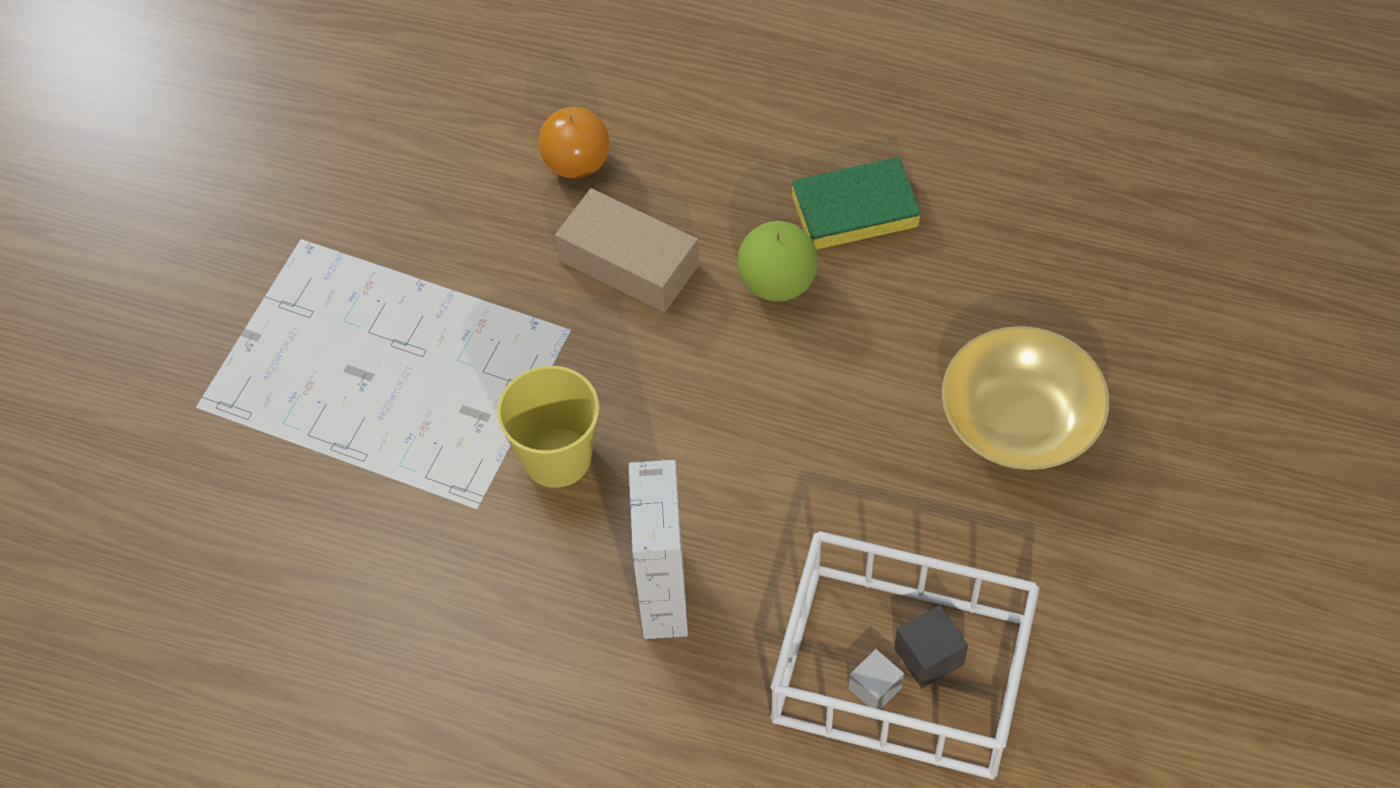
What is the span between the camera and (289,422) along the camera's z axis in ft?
6.050

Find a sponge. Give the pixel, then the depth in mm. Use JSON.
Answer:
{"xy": [856, 203], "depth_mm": 1927}

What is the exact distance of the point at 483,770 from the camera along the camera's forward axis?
5.451ft

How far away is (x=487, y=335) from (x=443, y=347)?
1.72 inches

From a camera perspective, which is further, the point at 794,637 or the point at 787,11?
the point at 787,11

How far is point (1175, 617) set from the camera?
1.716m

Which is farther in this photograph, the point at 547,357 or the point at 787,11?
the point at 787,11

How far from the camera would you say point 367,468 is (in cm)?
181.6

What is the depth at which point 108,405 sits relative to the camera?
1.860 meters

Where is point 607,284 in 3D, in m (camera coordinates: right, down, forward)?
(-0.091, -0.107, 1.914)

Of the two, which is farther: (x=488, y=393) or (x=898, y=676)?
(x=488, y=393)

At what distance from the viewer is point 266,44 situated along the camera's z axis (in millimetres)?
2087

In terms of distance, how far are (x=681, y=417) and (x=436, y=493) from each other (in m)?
0.239

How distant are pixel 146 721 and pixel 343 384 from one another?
0.367 m

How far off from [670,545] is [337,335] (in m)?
0.492

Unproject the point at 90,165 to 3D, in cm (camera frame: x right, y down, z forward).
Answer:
(-62.8, -23.5, 201.0)

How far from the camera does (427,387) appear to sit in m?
1.860

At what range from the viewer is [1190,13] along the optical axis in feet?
6.802

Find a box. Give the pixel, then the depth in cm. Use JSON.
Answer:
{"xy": [627, 249], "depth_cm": 188.1}
